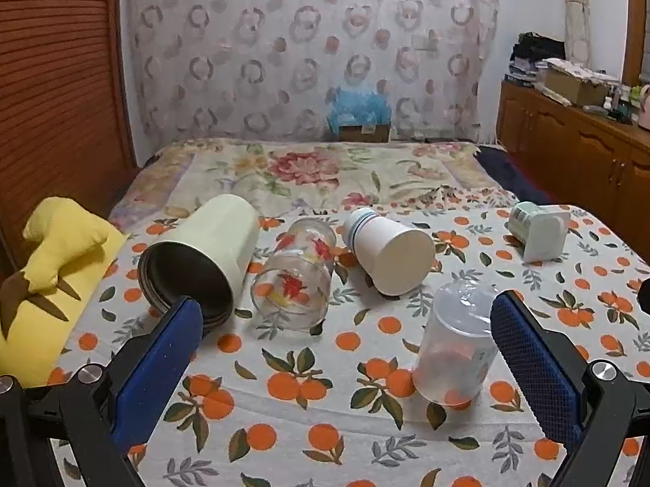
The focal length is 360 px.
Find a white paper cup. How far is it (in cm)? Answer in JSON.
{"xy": [391, 254], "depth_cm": 31.9}
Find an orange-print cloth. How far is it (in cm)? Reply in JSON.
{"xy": [324, 453], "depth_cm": 19.3}
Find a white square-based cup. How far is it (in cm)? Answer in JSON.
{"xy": [537, 228], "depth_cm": 37.3}
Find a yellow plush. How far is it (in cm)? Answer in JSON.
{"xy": [47, 278], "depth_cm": 39.0}
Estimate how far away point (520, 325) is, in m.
0.090
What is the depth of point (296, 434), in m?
0.206
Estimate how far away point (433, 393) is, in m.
0.228
